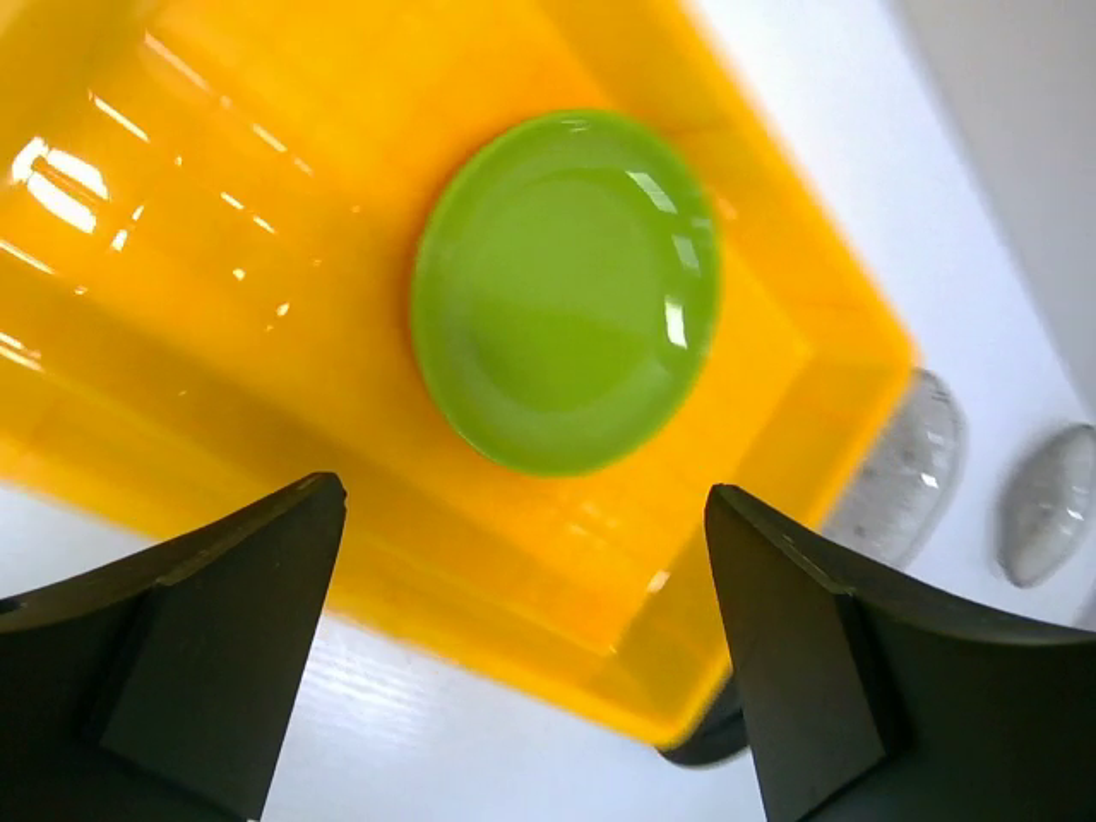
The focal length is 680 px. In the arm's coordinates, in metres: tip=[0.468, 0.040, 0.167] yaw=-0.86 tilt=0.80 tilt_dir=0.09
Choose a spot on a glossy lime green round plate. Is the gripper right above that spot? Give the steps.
Glossy lime green round plate: at (565, 300)
Going straight down, the gripper lands at: (350, 380)
Offset right in the image: about 0.092 m
Offset up in the image: about 0.029 m
Image right, in the arm's axes = (cos(yaw), sin(yaw)) = (cos(-0.86), sin(-0.86)) = (0.652, -0.758)
Image up, in the arm's axes = (-sin(yaw), cos(yaw)) = (0.758, 0.652)
Move = offset right * image right + offset up * image up = 0.092 * (0.652, -0.758) + 0.029 * (0.758, 0.652) = (0.082, -0.051) m
Goal = tip + move = (0.468, 0.040) + (0.082, -0.051) = (0.550, -0.011) m
Length of the move = sqrt(0.082^2 + (-0.051)^2) = 0.097 m
Lined up (within 0.02 m)? 0.097 >= 0.02, so no
